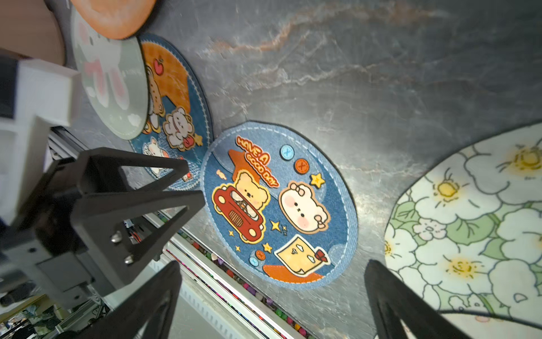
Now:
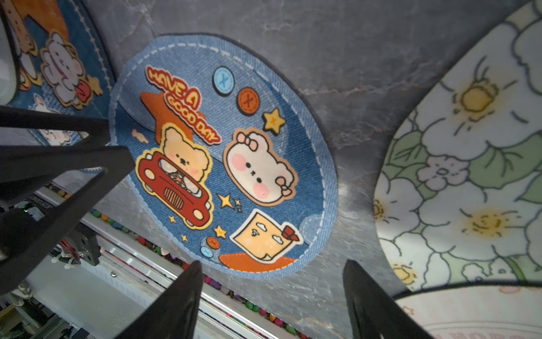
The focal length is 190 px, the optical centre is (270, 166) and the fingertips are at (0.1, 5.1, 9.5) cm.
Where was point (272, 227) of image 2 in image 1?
[307, 249]
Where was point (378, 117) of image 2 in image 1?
[387, 189]
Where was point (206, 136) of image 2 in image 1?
[269, 181]
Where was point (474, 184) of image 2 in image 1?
[450, 239]
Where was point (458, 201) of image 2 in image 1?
[441, 250]
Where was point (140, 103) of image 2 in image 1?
[227, 155]
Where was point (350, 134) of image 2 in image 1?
[368, 196]
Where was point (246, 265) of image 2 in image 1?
[283, 275]
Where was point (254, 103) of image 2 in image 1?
[305, 168]
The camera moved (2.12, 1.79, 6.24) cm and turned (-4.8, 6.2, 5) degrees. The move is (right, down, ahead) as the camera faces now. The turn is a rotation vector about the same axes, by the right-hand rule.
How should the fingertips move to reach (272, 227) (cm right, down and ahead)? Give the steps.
Same point in image 1: (307, 249)
Lens distortion: small
Without the rotation = (307, 249) rotated by (4.8, -6.2, -5) degrees = (291, 227)
Parallax in x = 291 - 272 = 19 px
Pixels from centre = 291 - 270 = 21 px
Depth = (focal length * move right - pixels from centre * move ahead) / parallax = (190 * 2.12 - 21 * 6.24) / 19 = (402.8 - 131.04) / 19 = 271.76 / 19 = 14.3 cm
Right of the camera ~ 0.1 cm
Down from the camera ~ 4.3 cm
From the fingertips = (right, down, depth) - fingertips = (0.1, 4.3, 14.3) - (0.1, 5.1, 9.5) = (0.0, -0.8, 4.8) cm
Is that point where the fingertips would close? no
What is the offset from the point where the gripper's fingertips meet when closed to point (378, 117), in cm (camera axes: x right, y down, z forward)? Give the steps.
Same point in image 1: (387, 189)
Lens distortion: small, but non-square pixels can throw off triangulation
Estimated depth ~ 8.9 cm
Right of the camera = (x - centre x) * depth / focal length = (378 - 270) * 8.9 / 190 = 5.1 cm
Down from the camera = (y - centre y) * depth / focal length = (117 - 166) * 8.9 / 190 = -2.3 cm
From the fingertips = (right, down, depth) - fingertips = (5.1, -2.3, 8.9) - (0.1, 5.1, 9.5) = (5.0, -7.4, -0.6) cm
Is that point where the fingertips would close? no
